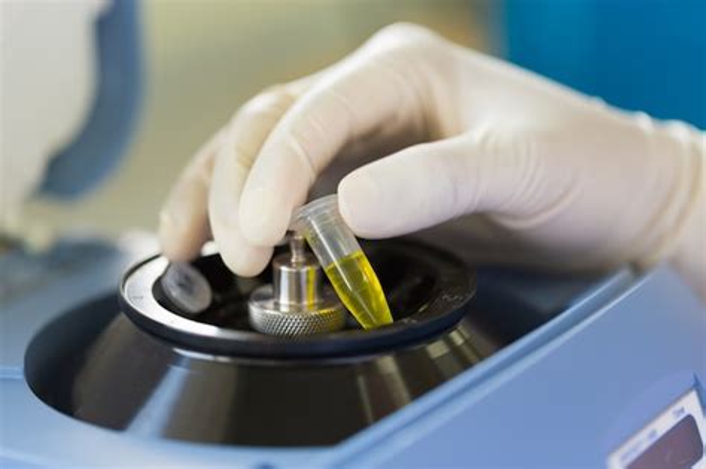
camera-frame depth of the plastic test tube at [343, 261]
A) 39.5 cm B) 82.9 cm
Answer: A
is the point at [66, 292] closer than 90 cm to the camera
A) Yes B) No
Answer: A
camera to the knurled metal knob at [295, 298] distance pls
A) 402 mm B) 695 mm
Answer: A
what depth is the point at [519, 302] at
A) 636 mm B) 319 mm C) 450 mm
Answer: C
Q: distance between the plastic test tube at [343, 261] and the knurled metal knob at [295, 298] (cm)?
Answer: 1.8 cm
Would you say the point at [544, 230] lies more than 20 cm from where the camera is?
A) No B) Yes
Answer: B
